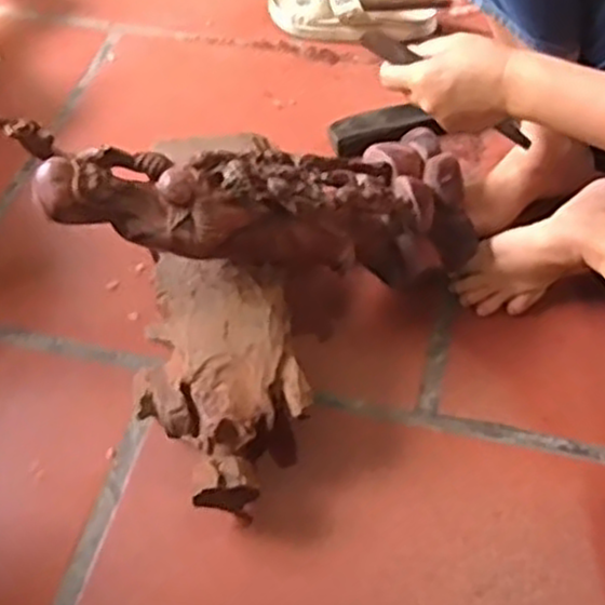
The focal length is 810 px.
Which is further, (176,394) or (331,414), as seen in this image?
(331,414)

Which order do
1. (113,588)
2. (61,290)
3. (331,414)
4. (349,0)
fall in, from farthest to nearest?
(349,0) > (61,290) > (331,414) > (113,588)

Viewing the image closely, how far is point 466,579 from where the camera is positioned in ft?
2.181

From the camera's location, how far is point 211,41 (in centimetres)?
111.6

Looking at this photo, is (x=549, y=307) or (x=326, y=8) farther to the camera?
(x=326, y=8)

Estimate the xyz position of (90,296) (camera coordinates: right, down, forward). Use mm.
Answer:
(-225, -6, 866)

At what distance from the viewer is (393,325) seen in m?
0.797

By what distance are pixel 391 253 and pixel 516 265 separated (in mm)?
124

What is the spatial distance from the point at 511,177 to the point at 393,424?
296mm

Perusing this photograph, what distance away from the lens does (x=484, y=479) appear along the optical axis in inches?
27.90

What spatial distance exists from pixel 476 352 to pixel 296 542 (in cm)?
25.7

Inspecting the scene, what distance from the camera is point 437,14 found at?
1.070 metres

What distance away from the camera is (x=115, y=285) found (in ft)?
2.859

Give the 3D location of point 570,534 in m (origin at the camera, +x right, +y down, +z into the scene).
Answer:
(0.225, 0.195, 0.680)

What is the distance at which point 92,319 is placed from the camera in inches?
33.35

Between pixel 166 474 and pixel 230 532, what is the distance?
0.079m

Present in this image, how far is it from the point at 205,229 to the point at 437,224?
0.825ft

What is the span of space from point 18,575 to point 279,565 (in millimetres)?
221

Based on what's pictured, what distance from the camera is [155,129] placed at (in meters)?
1.012

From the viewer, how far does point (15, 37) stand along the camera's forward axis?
3.637ft

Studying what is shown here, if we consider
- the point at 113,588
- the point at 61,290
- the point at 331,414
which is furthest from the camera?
the point at 61,290

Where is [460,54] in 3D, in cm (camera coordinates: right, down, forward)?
(12.6, -19.7, 64.1)
